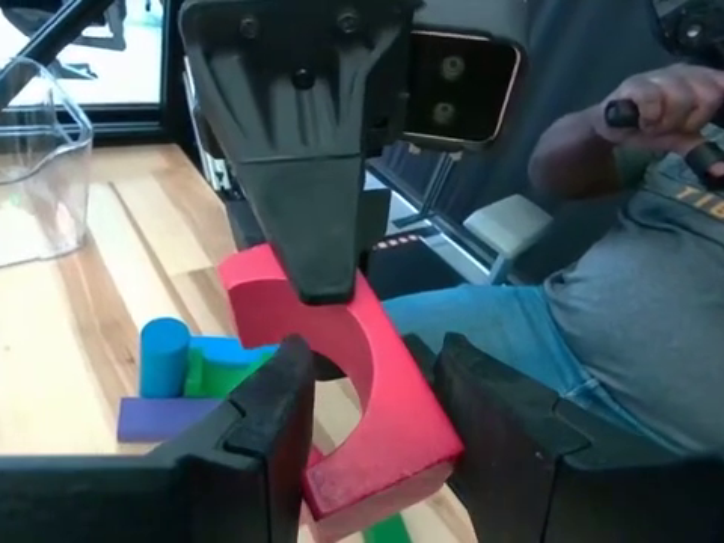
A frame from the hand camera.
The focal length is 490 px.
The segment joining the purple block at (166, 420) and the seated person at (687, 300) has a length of 24.2 in.
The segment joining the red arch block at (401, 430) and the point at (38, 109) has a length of 20.9 in.
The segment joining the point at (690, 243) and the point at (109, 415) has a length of 26.4 in.
